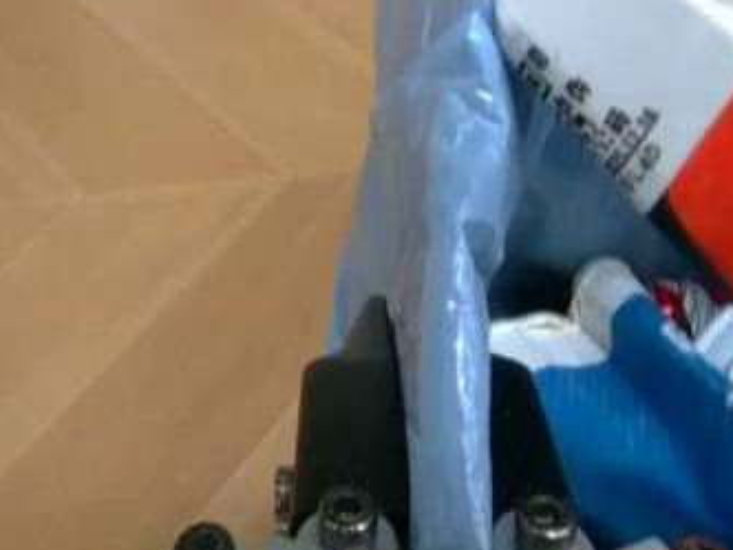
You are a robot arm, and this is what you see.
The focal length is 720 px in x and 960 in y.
Prompt: Distance of point x=56, y=208 from the lens?
Response: 0.677 meters.

Prompt: What's the distance from my viewpoint to point x=82, y=509?
Response: Around 0.522 meters.

Prompt: What's the as-the-crow-flies distance from point x=118, y=138 to point x=1, y=312?
Response: 0.179 meters or so.

Prompt: Taking point x=113, y=427 as the closer one, how much farther is point x=334, y=109?
Response: The gap is 0.173 meters.

Prompt: Can you tell how far point x=118, y=138 is from the camera?
Response: Roughly 0.723 meters.

